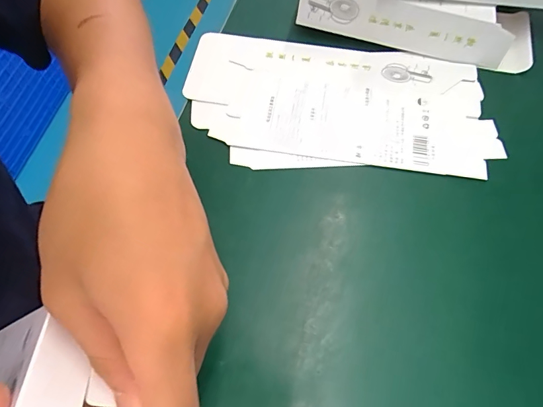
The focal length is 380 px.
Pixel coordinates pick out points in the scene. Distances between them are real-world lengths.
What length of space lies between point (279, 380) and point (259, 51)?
0.309 m

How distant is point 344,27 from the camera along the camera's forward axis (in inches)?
15.26

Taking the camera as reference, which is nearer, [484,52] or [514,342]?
[514,342]

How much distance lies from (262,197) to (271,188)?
0.46 inches

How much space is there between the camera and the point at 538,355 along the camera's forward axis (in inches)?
10.99

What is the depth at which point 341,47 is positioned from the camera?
0.398 metres

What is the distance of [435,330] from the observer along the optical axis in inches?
11.11

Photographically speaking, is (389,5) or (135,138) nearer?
(135,138)

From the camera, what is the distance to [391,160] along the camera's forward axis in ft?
1.103

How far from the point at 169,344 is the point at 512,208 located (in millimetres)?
309

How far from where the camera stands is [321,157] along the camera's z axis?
1.115ft

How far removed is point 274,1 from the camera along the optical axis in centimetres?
42.0

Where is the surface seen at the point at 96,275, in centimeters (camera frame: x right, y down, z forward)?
(-6.2, 2.5, 13.8)

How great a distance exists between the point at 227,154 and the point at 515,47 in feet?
1.018

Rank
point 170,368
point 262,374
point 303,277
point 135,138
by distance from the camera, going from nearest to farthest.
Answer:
point 170,368
point 135,138
point 262,374
point 303,277

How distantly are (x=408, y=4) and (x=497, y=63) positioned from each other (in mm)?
115

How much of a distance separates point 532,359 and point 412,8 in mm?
329

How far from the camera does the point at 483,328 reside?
0.286 metres

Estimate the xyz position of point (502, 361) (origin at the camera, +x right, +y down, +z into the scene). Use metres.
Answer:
(0.176, 0.120, 0.278)

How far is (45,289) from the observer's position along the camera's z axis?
153mm

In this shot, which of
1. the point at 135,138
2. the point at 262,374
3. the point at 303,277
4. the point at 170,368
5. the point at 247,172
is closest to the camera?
the point at 170,368

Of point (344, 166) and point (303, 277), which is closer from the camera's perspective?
point (303, 277)

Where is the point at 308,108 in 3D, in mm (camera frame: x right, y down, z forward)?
(36, -91, 361)
